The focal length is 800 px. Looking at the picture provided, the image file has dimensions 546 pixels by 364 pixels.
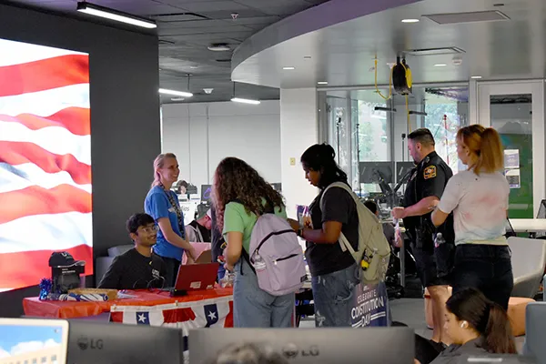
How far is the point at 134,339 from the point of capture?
2029 millimetres

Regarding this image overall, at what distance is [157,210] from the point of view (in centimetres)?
582

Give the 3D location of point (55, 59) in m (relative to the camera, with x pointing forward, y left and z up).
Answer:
(7.95, 2.16, 1.22)

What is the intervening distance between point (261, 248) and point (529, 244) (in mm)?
4015

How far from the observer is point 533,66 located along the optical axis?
12016 millimetres

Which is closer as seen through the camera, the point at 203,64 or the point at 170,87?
the point at 203,64

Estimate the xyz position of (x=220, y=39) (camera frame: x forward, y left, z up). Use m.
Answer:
(10.82, 0.71, 1.93)

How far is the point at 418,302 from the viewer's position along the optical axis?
938 cm

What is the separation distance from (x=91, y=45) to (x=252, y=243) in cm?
505

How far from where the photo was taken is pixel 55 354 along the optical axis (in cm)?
195

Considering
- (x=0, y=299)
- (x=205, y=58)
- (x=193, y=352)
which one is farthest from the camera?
(x=205, y=58)

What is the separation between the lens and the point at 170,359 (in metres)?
2.00

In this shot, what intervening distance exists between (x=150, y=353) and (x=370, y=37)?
23.2ft

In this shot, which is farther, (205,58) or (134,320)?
(205,58)

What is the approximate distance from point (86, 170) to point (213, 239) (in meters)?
3.14

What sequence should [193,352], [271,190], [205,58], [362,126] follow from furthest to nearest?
[362,126] → [205,58] → [271,190] → [193,352]

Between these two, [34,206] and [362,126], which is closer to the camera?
[34,206]

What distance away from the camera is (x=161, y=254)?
19.4ft

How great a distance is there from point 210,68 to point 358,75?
292 cm

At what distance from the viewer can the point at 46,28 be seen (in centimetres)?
796

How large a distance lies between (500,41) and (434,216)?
525 centimetres

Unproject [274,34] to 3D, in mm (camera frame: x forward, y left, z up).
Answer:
(9227, -16, 1709)

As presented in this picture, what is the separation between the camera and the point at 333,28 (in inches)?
318
